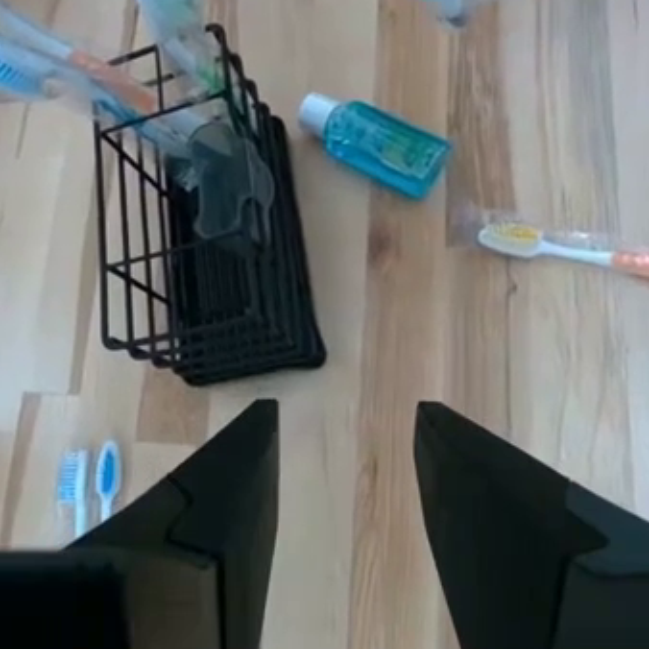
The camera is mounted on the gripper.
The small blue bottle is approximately 3.5 cm in width.
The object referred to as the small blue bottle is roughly 9.1 cm long.
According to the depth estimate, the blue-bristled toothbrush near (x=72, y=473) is 36.2 cm from the camera.
